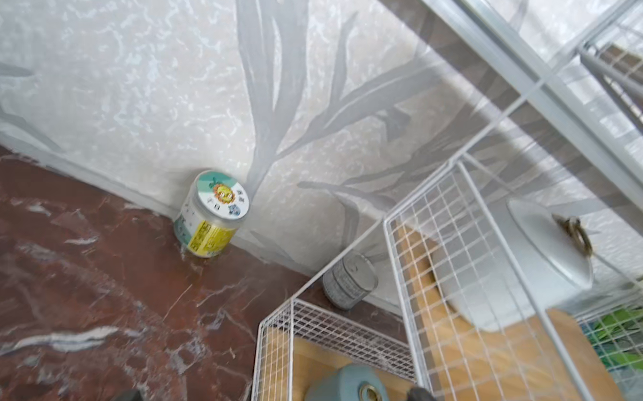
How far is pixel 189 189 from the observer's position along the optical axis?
0.45 m

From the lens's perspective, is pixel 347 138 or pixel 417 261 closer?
pixel 417 261

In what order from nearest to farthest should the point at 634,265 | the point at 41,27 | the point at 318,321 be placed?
the point at 41,27
the point at 318,321
the point at 634,265

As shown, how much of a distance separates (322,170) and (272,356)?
0.25m

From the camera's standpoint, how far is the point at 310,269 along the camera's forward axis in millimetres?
568

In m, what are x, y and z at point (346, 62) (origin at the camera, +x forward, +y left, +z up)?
(0.370, -0.024, 0.140)

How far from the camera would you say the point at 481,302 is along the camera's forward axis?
0.24 metres

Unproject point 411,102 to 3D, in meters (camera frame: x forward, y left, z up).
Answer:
(0.411, -0.102, 0.108)

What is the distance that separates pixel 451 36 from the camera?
0.37 meters

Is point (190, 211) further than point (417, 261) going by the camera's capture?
Yes

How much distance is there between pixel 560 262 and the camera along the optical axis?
22.8 centimetres

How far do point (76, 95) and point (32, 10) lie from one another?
8.4 centimetres

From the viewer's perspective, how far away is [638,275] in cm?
68.7

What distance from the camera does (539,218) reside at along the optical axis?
24.7 centimetres

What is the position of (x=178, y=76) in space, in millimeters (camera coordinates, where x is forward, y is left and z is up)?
(355, 164, 133)

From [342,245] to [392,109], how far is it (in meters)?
0.24

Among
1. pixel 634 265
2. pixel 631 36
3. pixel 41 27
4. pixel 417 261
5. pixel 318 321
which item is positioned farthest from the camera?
pixel 634 265

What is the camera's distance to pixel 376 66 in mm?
377

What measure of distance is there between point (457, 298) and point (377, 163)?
0.789 feet

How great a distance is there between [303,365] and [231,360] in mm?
107

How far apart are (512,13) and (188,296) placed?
1.502ft

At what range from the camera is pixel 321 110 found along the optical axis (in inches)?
15.89

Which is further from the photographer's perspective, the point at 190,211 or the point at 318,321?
the point at 318,321
